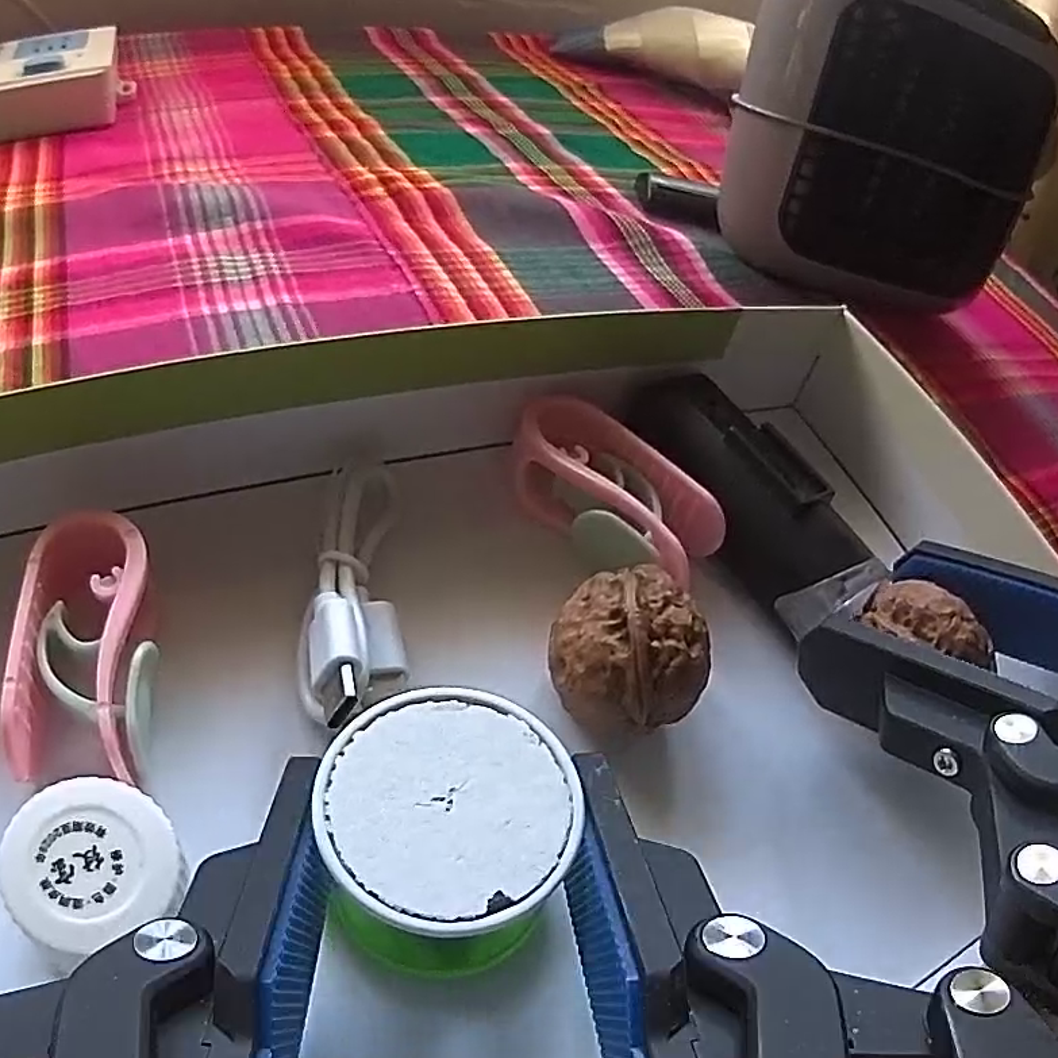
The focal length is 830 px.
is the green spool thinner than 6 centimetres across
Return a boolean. true
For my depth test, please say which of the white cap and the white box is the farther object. the white box
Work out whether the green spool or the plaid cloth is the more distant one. the plaid cloth
